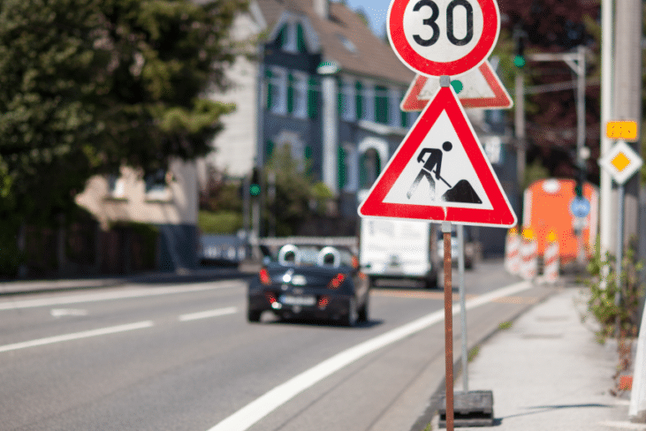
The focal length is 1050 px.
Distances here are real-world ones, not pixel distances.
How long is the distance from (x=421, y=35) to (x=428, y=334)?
11.0 meters

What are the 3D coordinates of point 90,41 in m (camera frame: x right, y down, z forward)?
(-6.04, -4.54, 27.51)

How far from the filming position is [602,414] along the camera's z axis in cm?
820

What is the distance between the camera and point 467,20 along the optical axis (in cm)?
558

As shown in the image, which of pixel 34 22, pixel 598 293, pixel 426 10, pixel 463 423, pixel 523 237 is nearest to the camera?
pixel 426 10

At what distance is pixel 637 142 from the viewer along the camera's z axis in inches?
532

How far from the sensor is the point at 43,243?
2864cm

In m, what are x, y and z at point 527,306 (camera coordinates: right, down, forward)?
(4.35, 1.93, 22.28)

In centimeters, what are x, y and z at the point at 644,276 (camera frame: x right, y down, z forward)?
(394, 75, 1277)

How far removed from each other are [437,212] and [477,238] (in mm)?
54051

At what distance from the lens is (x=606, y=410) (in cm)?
840

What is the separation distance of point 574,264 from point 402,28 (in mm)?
32191

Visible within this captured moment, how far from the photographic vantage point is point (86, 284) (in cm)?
2543

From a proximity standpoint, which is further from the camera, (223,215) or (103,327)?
(223,215)

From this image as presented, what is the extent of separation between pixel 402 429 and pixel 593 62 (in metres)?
41.7

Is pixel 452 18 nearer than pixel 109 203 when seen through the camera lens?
Yes

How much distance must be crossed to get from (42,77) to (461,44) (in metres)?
21.7

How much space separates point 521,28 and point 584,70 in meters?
5.02

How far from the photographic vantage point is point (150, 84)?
1262 inches

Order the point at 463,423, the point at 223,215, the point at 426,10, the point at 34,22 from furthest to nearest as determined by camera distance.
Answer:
the point at 223,215, the point at 34,22, the point at 463,423, the point at 426,10

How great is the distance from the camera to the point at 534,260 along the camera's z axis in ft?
114

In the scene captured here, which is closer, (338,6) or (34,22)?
(34,22)

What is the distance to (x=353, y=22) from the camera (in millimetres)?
60169
